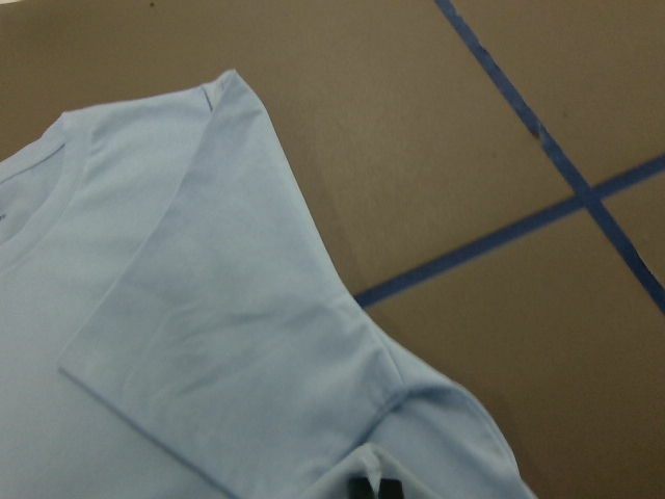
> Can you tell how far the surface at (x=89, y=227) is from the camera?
about 334 mm
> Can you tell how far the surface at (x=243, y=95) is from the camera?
about 351 mm
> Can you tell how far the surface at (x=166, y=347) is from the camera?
about 290 mm
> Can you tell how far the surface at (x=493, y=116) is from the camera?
about 326 mm
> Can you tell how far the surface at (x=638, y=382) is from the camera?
about 249 mm
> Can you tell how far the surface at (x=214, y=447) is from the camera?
about 264 mm
